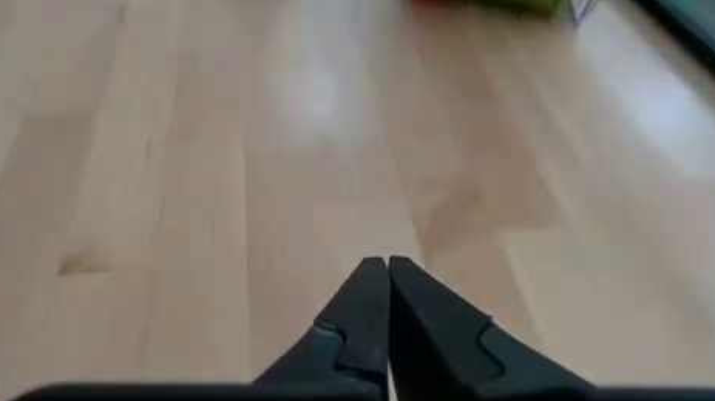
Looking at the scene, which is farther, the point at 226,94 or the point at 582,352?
the point at 226,94

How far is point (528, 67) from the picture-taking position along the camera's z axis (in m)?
0.413

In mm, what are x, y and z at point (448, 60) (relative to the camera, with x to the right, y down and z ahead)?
(73, -113, 409)

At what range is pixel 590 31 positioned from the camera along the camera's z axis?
460 millimetres

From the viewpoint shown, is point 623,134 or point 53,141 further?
point 623,134

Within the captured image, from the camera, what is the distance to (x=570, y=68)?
0.416 metres

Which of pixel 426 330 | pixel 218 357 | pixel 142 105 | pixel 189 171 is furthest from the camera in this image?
pixel 142 105

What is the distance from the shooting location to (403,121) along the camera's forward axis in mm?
352

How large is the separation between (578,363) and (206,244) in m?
0.195

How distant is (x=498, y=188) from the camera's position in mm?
314

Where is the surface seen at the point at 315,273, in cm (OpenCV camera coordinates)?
(-2.2, 3.8, 26.1)

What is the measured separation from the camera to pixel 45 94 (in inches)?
13.46

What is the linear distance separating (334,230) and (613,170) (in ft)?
0.631

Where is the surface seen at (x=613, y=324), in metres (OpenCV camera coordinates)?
(0.128, 0.062, 0.256)

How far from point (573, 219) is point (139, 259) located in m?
0.247

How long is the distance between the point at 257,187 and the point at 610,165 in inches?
9.09

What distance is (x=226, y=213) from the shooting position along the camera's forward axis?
11.15 inches

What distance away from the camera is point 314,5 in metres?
0.455

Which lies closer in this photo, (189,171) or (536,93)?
(189,171)

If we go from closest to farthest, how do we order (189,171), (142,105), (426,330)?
(426,330)
(189,171)
(142,105)

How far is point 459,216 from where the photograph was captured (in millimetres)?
297

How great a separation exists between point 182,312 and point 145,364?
2.9 centimetres

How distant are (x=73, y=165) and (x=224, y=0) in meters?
0.226
